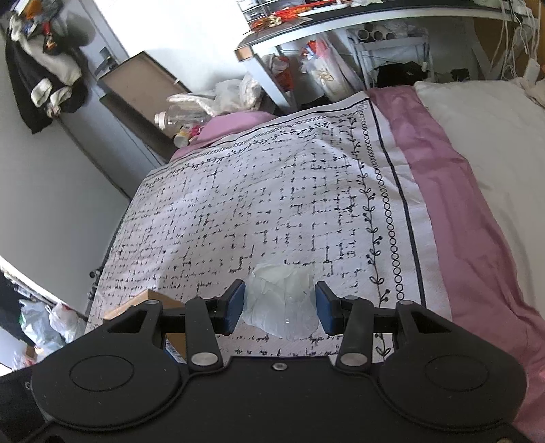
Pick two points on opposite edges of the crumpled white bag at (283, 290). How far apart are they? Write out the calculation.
True size: about 4.0 cm
Endpoints: (279, 337), (286, 264)
Apparent size = sqrt((286 - 279)^2 + (337 - 264)^2) = 73 px
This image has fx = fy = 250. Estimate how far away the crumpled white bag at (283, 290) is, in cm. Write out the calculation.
Depth = focal length * true size / apparent size = 250 * 4.0 / 73 = 13.7 cm
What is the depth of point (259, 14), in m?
0.647
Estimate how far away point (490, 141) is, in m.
0.341
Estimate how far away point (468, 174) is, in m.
0.292
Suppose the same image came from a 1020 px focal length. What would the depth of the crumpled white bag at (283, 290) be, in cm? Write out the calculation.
Depth = focal length * true size / apparent size = 1020 * 4.0 / 73 = 55.9 cm
